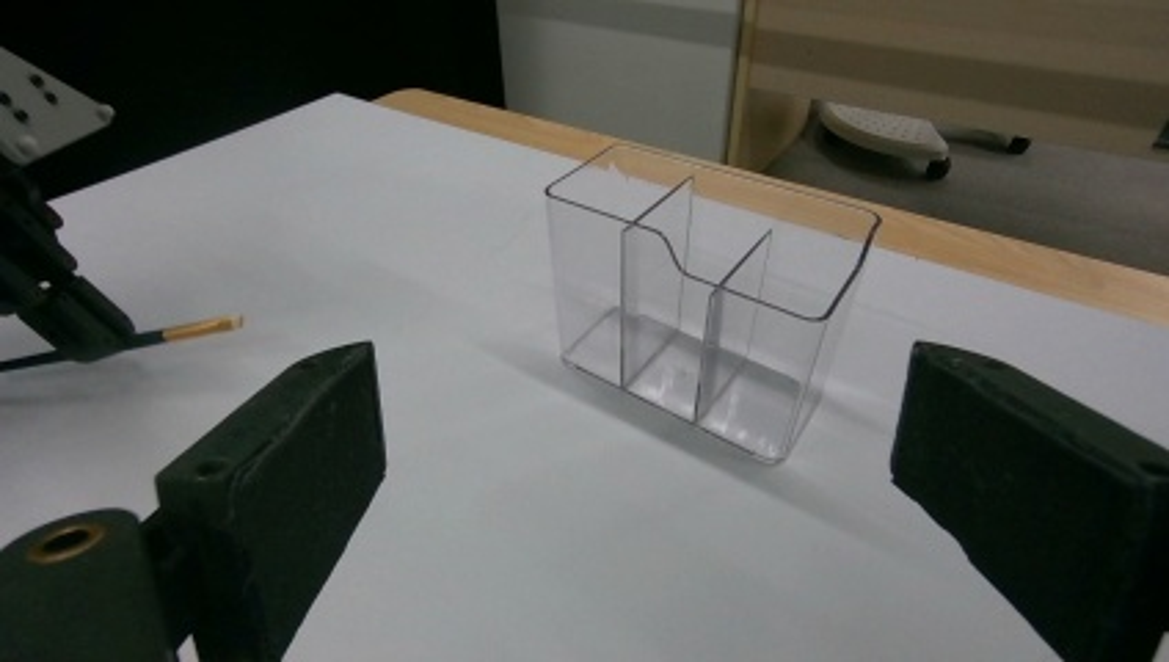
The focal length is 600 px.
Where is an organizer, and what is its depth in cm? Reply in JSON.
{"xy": [707, 260], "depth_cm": 29.6}
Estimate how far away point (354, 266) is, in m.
0.401
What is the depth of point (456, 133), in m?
0.563
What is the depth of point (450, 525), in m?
0.250
